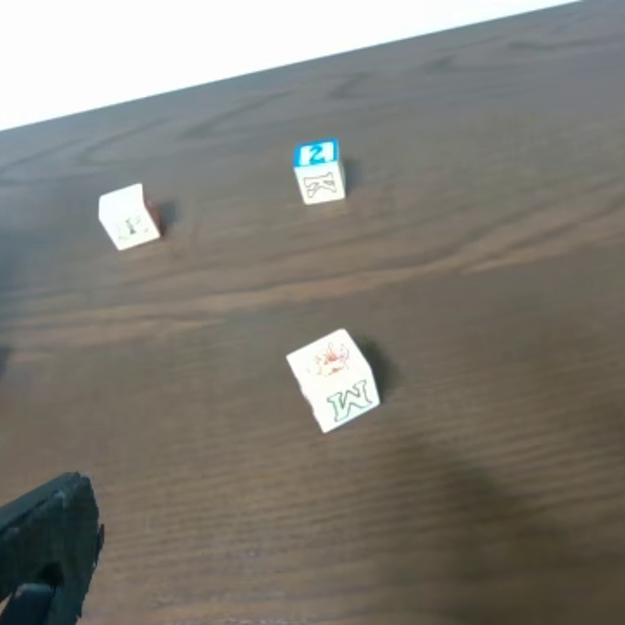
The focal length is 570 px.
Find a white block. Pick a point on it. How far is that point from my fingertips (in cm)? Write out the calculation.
Where the fingertips would meet: at (361, 517), depth ≈ 9.5 cm
White block: at (127, 217), depth ≈ 37.6 cm
Ahead = object depth - fingertip depth = 37.6 - 9.5 = 28.1 cm
Right of the fingertips ≈ -15.7 cm
Down from the fingertips ≈ -9.7 cm
Straight-line distance = √(ahead² + right² + down²) = √(28.1² + (-15.7)² + (-9.7)²) = 33.6 cm
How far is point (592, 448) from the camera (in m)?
0.24
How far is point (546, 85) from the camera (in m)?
0.45
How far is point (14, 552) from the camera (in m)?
0.08
